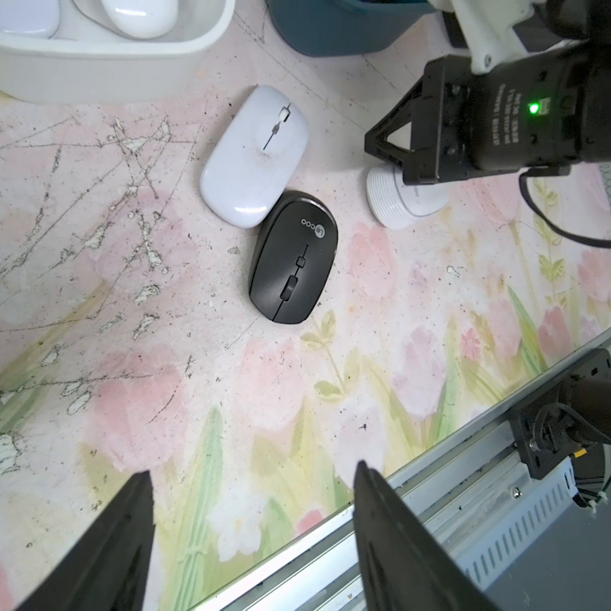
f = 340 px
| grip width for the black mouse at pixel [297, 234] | 2.3in |
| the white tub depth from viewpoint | 8.2in |
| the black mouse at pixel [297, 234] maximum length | 3.6in |
